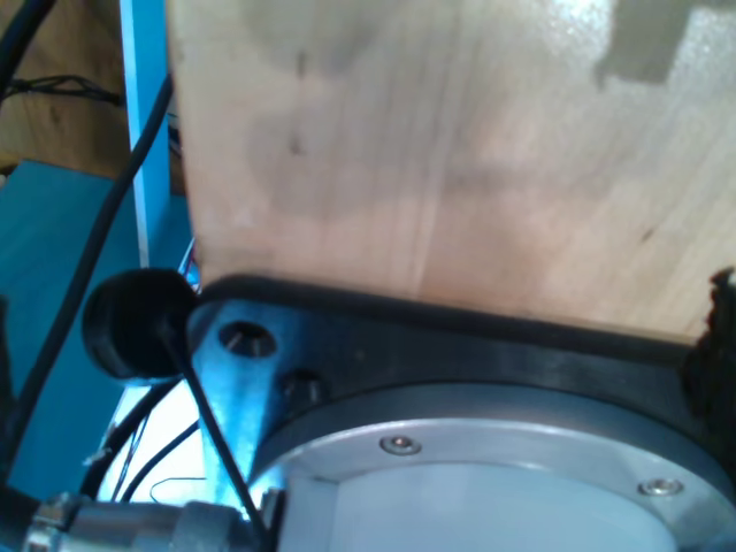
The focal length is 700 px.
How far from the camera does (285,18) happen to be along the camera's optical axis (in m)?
0.099

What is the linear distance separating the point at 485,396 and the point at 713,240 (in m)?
0.048

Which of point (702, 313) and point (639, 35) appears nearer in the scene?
point (639, 35)

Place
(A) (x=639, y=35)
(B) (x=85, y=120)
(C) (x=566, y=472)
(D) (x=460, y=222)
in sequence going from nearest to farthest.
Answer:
1. (A) (x=639, y=35)
2. (D) (x=460, y=222)
3. (C) (x=566, y=472)
4. (B) (x=85, y=120)

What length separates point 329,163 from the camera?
115 mm

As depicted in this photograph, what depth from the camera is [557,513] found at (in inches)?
5.34

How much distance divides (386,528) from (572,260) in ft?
0.205

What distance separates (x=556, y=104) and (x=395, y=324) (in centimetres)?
5.2

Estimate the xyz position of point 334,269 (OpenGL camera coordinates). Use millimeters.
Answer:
(-6, 2, -133)

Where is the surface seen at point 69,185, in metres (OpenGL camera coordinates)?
(-0.537, 0.172, -1.281)

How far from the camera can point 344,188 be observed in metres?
0.119

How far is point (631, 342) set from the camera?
13.6cm

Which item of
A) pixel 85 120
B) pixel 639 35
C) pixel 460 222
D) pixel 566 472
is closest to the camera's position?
pixel 639 35

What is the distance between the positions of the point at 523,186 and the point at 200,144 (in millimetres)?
53

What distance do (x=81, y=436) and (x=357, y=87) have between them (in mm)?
1119

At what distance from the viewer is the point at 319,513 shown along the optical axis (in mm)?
150

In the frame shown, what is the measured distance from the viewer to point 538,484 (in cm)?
13.9

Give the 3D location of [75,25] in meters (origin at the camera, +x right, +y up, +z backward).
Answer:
(-0.440, 0.386, -1.072)

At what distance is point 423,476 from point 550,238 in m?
0.055

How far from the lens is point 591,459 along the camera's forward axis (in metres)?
0.140

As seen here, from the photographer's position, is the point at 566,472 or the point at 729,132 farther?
the point at 566,472

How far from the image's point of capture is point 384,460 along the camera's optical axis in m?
0.147

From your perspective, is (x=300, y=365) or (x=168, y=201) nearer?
(x=300, y=365)
